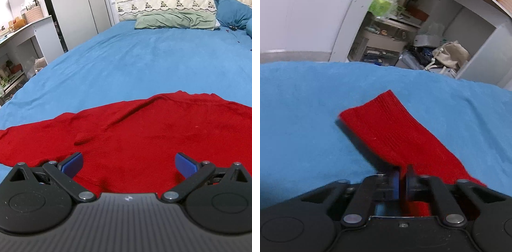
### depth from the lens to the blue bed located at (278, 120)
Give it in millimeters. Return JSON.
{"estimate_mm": 132}

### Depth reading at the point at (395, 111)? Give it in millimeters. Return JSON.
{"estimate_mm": 189}

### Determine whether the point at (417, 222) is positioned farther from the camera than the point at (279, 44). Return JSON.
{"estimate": false}

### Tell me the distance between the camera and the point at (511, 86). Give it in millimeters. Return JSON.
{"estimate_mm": 1252}

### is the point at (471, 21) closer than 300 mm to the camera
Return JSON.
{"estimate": false}

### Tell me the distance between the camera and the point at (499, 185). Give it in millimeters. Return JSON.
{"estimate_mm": 222}

